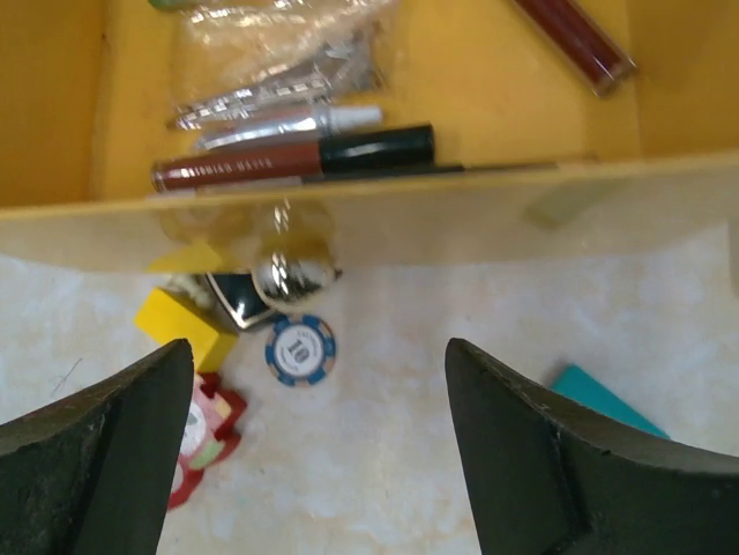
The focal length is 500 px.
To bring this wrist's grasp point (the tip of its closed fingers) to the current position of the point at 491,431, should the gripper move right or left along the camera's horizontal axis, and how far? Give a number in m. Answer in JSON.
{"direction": "right", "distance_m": 0.042}

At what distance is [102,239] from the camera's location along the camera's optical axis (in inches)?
5.35

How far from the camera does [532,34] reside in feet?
0.56

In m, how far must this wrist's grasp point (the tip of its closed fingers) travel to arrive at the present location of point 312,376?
0.12

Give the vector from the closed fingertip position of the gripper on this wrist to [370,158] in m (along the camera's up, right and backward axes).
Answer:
(0.060, 0.015, -0.016)

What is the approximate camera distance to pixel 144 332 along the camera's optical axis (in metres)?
0.29

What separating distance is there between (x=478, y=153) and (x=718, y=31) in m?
0.07

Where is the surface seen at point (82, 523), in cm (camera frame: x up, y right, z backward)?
(-4.0, -4.6, -7.7)

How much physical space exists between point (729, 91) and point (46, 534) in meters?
0.15

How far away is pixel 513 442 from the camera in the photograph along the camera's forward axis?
9.9 centimetres

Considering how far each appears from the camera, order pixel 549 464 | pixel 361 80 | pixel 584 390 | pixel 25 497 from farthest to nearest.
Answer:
pixel 584 390 > pixel 361 80 > pixel 549 464 > pixel 25 497

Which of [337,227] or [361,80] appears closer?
[337,227]

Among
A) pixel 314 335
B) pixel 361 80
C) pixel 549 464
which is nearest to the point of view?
pixel 549 464

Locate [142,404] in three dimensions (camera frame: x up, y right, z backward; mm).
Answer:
(-27, -48, -102)

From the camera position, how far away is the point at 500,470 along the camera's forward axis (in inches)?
4.15

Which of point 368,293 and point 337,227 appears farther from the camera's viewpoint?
point 368,293

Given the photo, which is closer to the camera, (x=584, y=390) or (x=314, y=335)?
(x=584, y=390)

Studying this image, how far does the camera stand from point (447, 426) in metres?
0.25

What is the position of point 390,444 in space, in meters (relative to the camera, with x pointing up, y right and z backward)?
(-0.086, 0.011, -0.257)

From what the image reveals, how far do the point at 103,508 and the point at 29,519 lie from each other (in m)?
0.02

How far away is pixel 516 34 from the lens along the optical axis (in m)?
0.17

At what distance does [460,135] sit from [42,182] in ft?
0.50

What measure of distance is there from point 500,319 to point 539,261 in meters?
0.04

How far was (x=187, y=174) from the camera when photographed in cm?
17.4

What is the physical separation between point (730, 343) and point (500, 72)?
6.68 inches

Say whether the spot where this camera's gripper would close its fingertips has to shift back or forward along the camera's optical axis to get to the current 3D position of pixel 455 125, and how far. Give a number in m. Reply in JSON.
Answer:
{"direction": "forward", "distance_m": 0.023}

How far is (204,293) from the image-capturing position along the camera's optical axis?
0.923 ft
